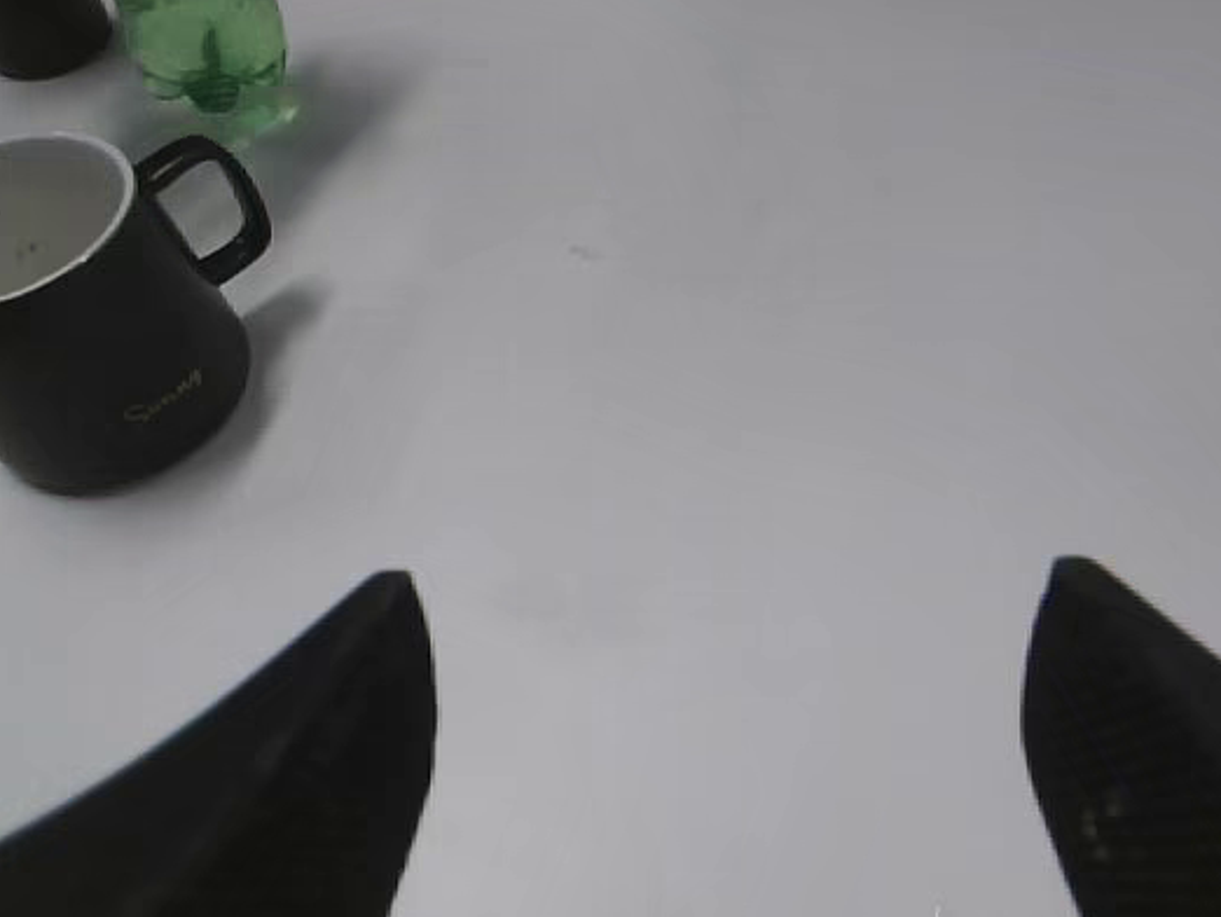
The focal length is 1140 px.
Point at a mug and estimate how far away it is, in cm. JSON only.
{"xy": [99, 321], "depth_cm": 34.4}
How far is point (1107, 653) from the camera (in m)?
0.10
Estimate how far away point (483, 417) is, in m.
0.41
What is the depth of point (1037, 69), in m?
0.53
